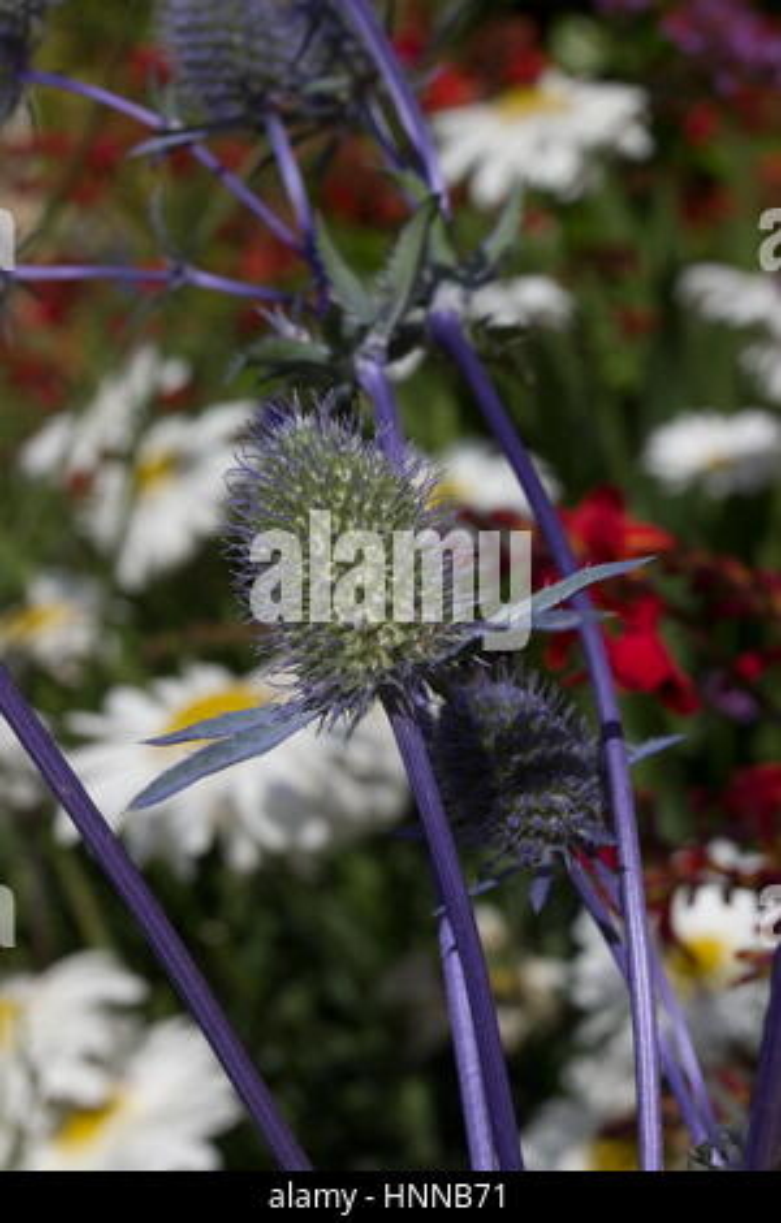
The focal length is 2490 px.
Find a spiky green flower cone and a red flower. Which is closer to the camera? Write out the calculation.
Spiky green flower cone: pixel (357, 578), depth ≈ 24.6 cm
Red flower: pixel (649, 659), depth ≈ 35.7 cm
Depths: 24.6 < 35.7
Closer: spiky green flower cone
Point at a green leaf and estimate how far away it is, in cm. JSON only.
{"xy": [219, 758], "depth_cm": 24.6}
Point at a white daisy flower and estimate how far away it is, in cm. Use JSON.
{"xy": [243, 792], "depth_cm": 51.5}
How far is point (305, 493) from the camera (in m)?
0.250
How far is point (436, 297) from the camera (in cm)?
32.2
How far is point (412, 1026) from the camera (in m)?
0.574
